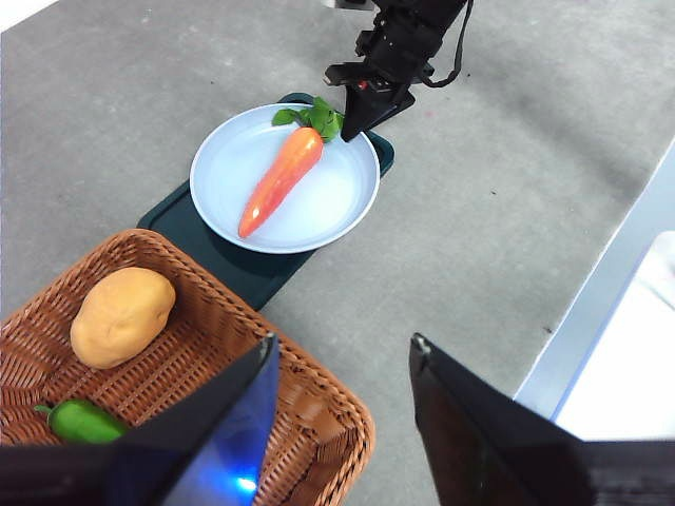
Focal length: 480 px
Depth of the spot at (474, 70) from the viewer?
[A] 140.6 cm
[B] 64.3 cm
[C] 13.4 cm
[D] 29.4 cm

[B]

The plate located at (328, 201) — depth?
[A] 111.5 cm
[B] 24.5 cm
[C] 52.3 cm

[C]

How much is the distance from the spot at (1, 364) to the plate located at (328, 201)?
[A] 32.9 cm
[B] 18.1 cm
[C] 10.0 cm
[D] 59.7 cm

[A]

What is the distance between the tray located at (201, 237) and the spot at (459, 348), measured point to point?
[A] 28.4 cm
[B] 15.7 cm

[A]

